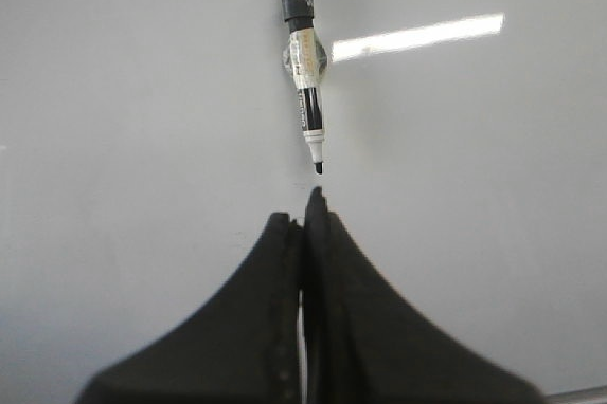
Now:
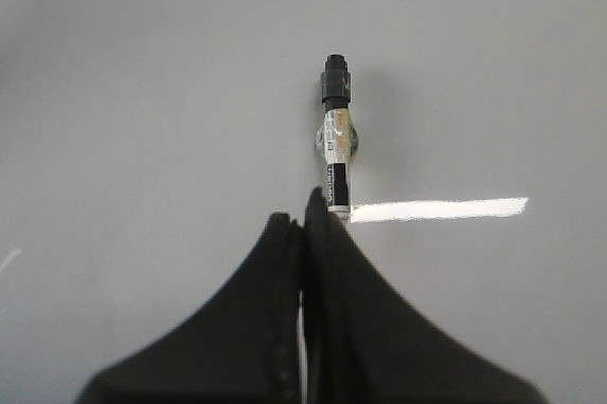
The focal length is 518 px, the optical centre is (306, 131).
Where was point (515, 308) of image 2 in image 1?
[484, 200]
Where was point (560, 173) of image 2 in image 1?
[531, 68]
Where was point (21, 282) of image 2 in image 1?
[15, 228]
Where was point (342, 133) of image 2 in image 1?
[309, 56]
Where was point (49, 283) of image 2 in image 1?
[42, 226]
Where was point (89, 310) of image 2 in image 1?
[87, 245]
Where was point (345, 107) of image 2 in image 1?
[310, 26]
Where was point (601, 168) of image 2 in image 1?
[571, 58]
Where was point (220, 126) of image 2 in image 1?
[182, 54]
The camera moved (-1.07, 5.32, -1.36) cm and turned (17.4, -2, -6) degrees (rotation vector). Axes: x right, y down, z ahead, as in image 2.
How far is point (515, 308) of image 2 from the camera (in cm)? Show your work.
Match in image 1: (484, 200)
Lens distortion: small
Corrected for the turn = (484, 200) rotated by (-17.4, 2, 6) degrees = (506, 397)
Disparity in y = 397 - 308 = 89 px
Pixels from centre = 397 - 131 = 266 px
Depth = (focal length * move down - pixels from centre * move ahead) / disparity = (518 * 5.32 - 266 * (-1.36)) / 89 = (2755.76 - (-361.76)) / 89 = 3117.52 / 89 = 35.0 cm
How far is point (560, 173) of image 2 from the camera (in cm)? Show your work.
Match in image 1: (531, 68)
Lens distortion: small
Corrected for the turn = (531, 68) rotated by (-17.4, 2, 6) degrees = (554, 253)
Disparity in y = 253 - 173 = 80 px
Pixels from centre = 253 - 131 = 122 px
Depth = (focal length * move down - pixels from centre * move ahead) / disparity = (518 * 5.32 - 122 * (-1.36)) / 80 = (2755.76 - (-165.92)) / 80 = 2921.68 / 80 = 36.5 cm
